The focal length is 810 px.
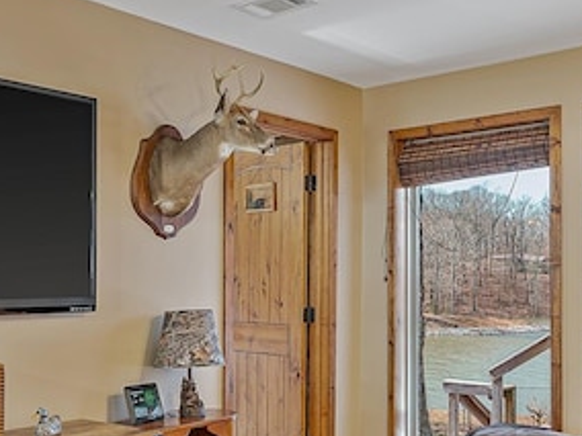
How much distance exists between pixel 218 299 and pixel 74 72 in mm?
1304

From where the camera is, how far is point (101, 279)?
351 cm

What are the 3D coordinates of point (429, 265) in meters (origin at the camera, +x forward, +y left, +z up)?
(4.88, -0.83, -0.29)

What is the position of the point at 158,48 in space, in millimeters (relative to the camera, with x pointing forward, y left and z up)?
(3884, 623, 793)

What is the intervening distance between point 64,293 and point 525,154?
2.58 metres

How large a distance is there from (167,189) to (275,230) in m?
1.42

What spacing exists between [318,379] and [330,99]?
1.67 m

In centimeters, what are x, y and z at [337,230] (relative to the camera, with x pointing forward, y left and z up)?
(485, -27, -8)

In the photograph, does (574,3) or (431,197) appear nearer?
(574,3)

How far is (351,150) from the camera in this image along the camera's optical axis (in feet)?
16.5

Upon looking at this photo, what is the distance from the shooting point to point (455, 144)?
473 centimetres

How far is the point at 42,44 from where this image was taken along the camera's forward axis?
3.38 m

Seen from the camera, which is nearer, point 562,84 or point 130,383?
point 130,383

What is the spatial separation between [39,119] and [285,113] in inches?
63.9

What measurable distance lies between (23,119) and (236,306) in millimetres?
2372

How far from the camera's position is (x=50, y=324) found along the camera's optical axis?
3.29 m

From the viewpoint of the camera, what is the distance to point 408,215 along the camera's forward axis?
496 cm

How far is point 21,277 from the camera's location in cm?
313

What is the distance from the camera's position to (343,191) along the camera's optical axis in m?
4.94

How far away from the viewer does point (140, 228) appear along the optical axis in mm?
3712

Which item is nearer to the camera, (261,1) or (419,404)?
(261,1)
